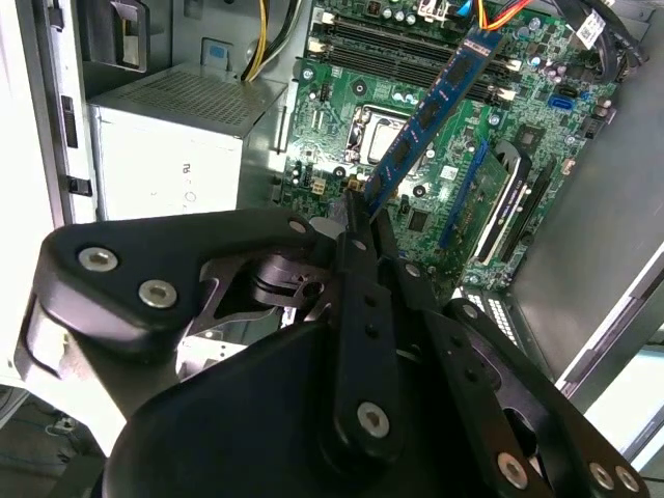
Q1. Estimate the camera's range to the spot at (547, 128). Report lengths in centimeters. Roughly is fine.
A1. Roughly 33 cm.

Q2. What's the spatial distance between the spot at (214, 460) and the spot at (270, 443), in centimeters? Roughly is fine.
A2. Roughly 1 cm.

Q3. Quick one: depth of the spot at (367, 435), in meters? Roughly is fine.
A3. Roughly 0.06 m.

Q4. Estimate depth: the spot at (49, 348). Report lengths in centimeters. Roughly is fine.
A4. Roughly 7 cm.

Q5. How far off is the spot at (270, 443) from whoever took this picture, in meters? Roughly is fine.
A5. Roughly 0.06 m.

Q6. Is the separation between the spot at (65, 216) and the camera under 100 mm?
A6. No.

